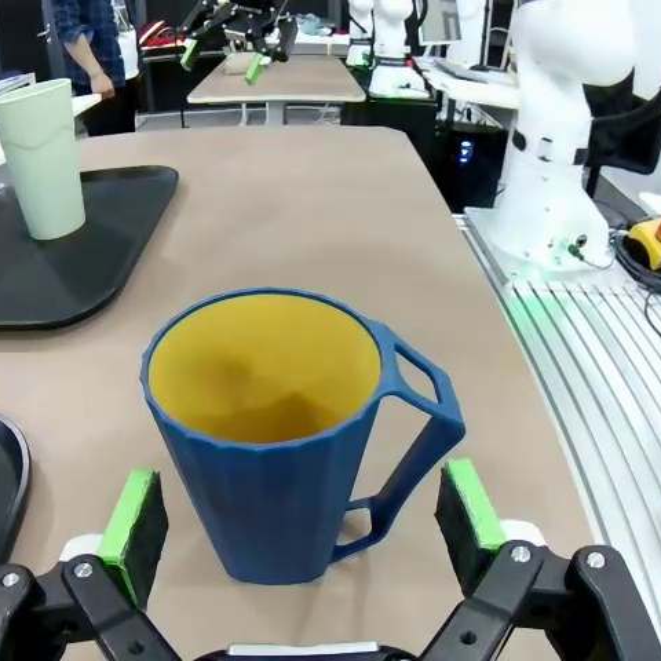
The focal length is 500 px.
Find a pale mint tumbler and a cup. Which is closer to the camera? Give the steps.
Pale mint tumbler: pixel (33, 116), depth ≈ 39.1 cm
Cup: pixel (266, 382), depth ≈ 20.5 cm
Depths: 20.5 < 39.1
Closer: cup
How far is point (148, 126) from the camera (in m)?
3.757
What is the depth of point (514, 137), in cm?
64.4
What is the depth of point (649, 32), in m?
1.849
